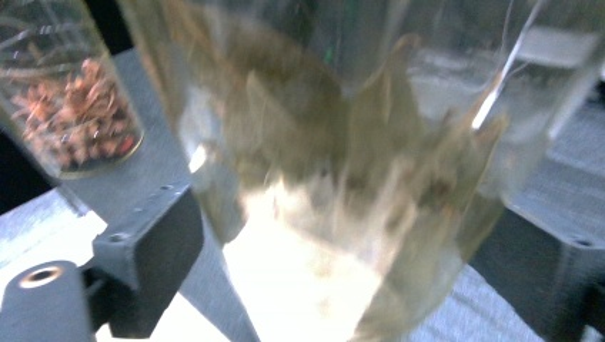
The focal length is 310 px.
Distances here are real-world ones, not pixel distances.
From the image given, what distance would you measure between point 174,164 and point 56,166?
69 millimetres

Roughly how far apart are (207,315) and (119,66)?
26.7 cm

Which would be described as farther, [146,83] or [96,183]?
[146,83]

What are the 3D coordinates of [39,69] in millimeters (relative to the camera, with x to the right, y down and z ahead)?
(-136, -53, 160)

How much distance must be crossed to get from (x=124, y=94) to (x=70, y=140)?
0.043 m

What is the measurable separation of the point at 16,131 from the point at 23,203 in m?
1.179

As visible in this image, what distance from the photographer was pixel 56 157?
18.4cm

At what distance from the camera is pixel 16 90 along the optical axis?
0.159m

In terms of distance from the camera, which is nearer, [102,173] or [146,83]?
[102,173]

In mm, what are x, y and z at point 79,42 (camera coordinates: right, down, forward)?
(-122, -71, 169)

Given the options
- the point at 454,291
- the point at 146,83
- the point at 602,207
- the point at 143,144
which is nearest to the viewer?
the point at 454,291

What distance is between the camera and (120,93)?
196 millimetres

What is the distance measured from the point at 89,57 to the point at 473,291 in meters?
0.225

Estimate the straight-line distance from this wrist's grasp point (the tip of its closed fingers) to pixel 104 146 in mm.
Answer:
155

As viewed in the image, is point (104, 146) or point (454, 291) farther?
point (104, 146)

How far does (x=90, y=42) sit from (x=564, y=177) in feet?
0.938

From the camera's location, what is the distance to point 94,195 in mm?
181

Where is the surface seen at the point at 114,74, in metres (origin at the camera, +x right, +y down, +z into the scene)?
(-0.118, -0.060, 0.194)

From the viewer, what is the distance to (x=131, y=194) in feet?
0.592

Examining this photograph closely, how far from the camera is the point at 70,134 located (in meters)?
0.180

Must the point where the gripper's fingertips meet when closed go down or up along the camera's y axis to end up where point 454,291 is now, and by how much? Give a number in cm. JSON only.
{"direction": "down", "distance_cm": 4.2}

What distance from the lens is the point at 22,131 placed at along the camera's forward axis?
17.5cm

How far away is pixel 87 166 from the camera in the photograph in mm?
190

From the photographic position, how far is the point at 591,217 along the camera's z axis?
0.533 ft

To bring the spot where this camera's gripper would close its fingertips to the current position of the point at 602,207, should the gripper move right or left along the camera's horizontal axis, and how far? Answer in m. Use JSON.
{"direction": "right", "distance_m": 0.154}

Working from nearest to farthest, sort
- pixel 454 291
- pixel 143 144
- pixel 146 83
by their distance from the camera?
pixel 454 291 → pixel 143 144 → pixel 146 83

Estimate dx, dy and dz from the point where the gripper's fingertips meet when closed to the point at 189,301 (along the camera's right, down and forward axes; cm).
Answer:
(-5.9, 5.2, 2.5)
